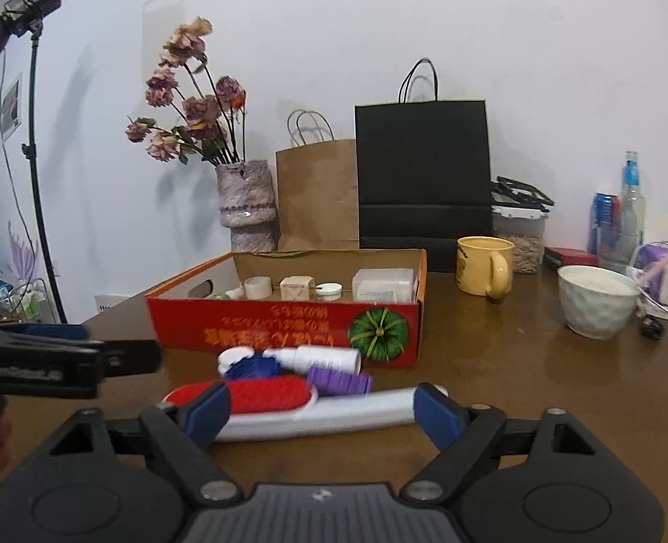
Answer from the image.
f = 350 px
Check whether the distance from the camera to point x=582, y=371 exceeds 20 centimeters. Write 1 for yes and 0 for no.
1

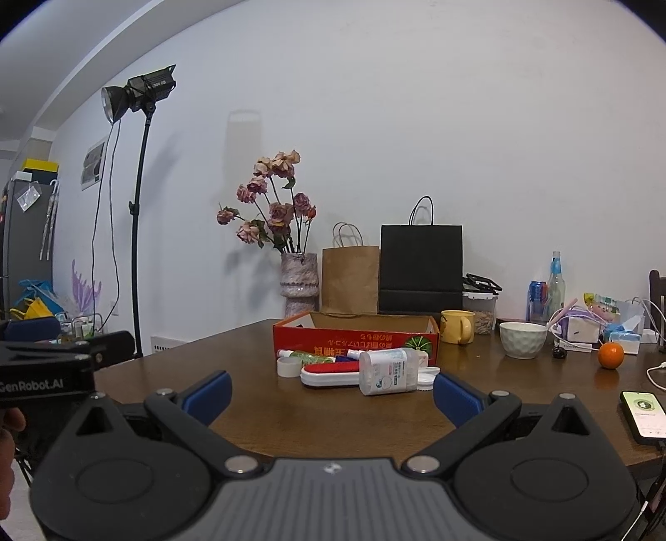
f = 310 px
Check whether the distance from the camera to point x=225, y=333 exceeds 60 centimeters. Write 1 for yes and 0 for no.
1

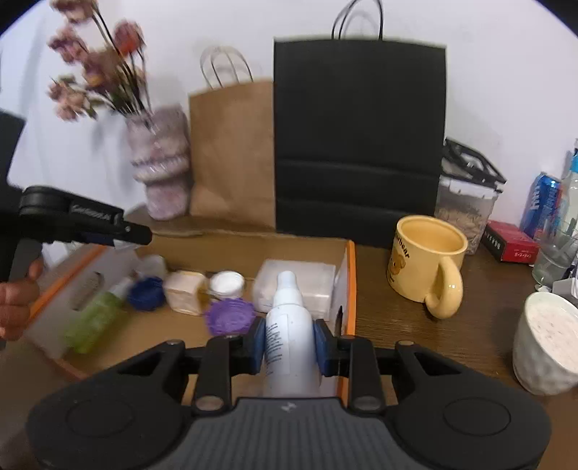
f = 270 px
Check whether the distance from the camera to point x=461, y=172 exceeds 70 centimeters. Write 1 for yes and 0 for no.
0

